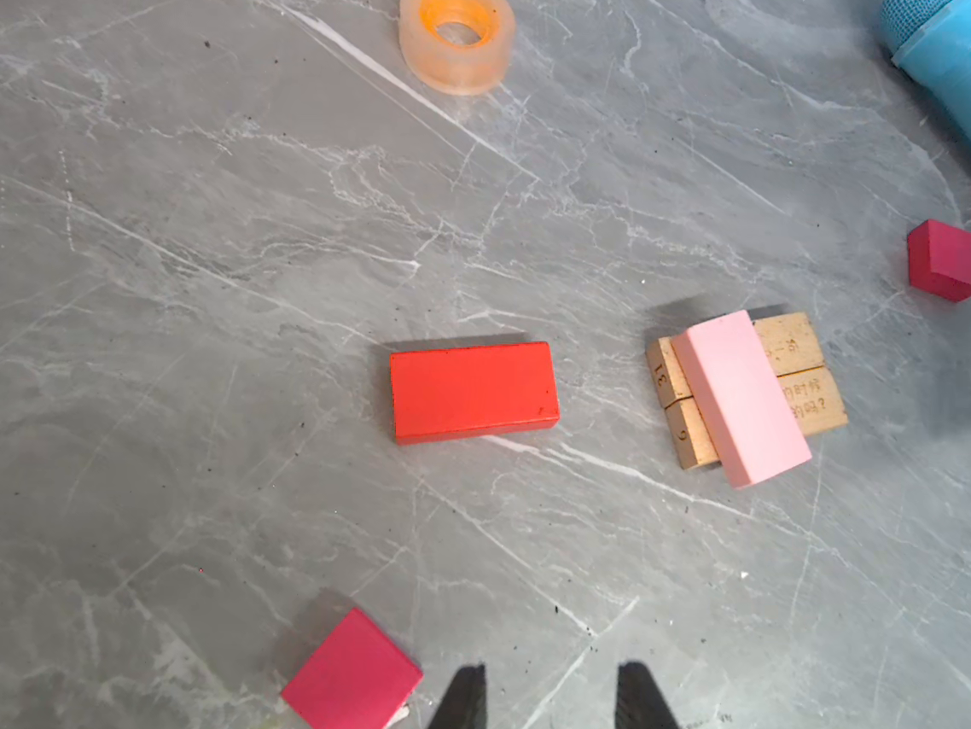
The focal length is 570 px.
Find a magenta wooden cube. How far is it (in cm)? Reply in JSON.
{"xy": [945, 249], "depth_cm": 29.0}
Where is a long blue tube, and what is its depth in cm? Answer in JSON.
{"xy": [957, 57], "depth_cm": 31.2}
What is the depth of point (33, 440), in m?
0.19
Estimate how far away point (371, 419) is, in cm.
21.4
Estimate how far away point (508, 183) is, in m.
0.26
